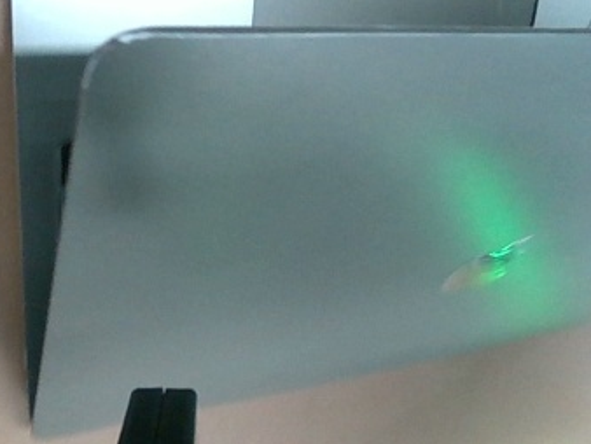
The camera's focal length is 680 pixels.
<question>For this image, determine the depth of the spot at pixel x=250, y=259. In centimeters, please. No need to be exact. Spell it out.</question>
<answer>twenty-two centimetres</answer>
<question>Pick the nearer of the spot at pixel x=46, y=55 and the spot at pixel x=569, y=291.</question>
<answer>the spot at pixel x=46, y=55</answer>
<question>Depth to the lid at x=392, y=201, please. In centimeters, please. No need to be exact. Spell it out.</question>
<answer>twenty-two centimetres</answer>
